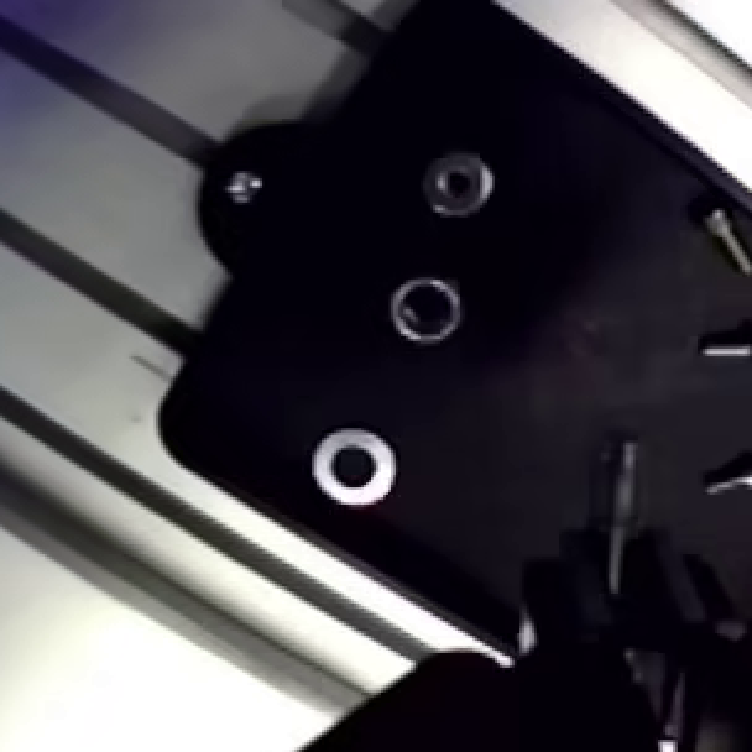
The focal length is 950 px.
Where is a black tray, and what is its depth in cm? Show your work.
Location: (597, 278)
Endpoints: (403, 587), (709, 167)
Apparent span = √((709 − 403)² + (587 − 167)²) = 520 px
Real span ≈ 15.0 cm
Depth = focal length × real span / apparent span = 950 × 15.0 / 520 = 27.4 cm
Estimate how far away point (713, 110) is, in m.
0.24
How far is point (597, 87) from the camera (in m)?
0.23
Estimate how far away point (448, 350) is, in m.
0.26
